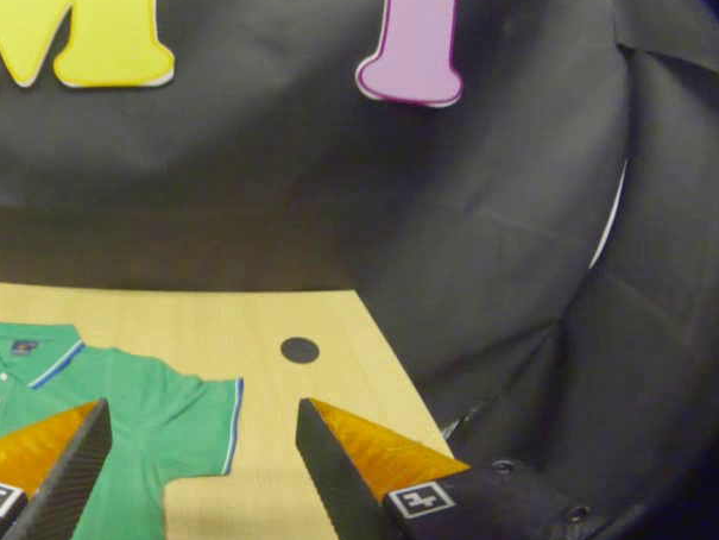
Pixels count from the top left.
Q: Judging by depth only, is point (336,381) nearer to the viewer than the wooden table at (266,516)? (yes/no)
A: No.
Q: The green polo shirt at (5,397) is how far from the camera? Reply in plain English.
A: Somewhere near 26.0 cm.
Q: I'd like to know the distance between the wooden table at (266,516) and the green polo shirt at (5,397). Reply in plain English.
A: Roughly 30.4 cm in a straight line.
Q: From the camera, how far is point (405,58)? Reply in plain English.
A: 42.0 cm from the camera.
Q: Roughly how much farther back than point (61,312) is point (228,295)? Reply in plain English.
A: Around 14.3 cm, I think.
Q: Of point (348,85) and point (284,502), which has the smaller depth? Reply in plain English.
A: That would be point (284,502).
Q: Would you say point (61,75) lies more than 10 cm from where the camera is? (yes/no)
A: Yes.
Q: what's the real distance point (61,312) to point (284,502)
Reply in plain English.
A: Around 40.8 cm, point to point.
